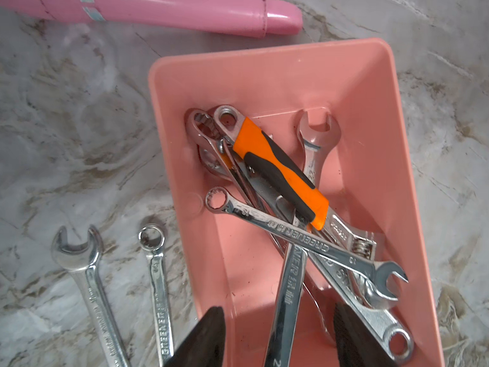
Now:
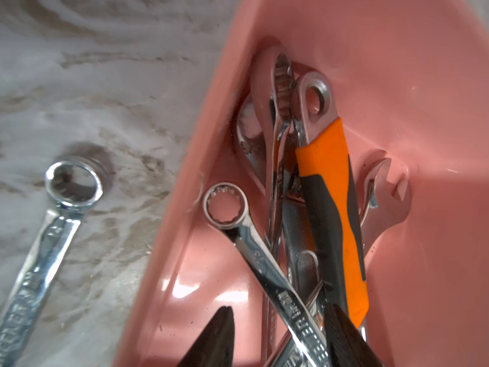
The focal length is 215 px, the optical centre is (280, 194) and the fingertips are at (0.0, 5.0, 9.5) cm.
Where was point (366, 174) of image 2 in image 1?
[296, 130]
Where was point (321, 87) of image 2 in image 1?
[226, 110]
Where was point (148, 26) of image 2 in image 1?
[141, 146]
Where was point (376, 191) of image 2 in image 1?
[307, 135]
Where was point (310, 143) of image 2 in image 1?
[235, 140]
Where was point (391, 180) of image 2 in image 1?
[320, 122]
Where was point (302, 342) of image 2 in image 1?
[296, 242]
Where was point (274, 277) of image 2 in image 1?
[260, 218]
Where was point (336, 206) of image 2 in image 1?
[269, 161]
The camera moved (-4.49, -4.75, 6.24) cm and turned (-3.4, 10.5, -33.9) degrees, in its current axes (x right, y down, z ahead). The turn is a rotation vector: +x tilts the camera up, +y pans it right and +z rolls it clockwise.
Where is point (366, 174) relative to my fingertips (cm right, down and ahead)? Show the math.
Match in image 1: (296, 130)
Lens distortion: small
With the camera's turn undone = (296, 130) rotated by (3.4, -10.5, 33.9) degrees = (296, 126)
Parallax in x = 296 − 366 = -70 px
Pixels from centre = 296 − 280 = 16 px
Depth = (focal length × move right − pixels from centre × move ahead) ÷ parallax = (215 × (-4.49) − 16 × 6.24) ÷ (-70) = (-965.35 − 99.84) ÷ (-70) = -1065.19 ÷ (-70) = 15.2 cm
Right of the camera = (x − centre x) × depth ÷ focal length = (366 − 280) × 15.2 ÷ 215 = 6.1 cm
Down from the camera = (y − centre y) × depth ÷ focal length = (174 − 194) × 15.2 ÷ 215 = -1.4 cm
Offset = (right, down, depth) − fingertips = (6.1, -1.4, 15.2) − (0.0, 5.0, 9.5) = (6.1, -6.4, 5.7) cm
Would the fingertips close on that exact spot? no
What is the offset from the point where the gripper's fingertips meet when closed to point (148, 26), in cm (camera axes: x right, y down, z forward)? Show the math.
Match in image 1: (141, 146)
Lens distortion: small
With the camera's turn undone = (141, 146) rotated by (3.4, -10.5, 33.9) degrees = (141, 32)
Parallax in x = 141 − 148 = -7 px, too small to triangulate
Depth ≈ 10.1 cm
Right of the camera ≈ -6.2 cm
Down from the camera ≈ -7.4 cm
Offset = (right, down, depth) − fingertips = (-6.2, -7.4, 10.1) − (0.0, 5.0, 9.5) = (-6.2, -12.4, 0.6) cm
Would the fingertips close on that exact spot? no
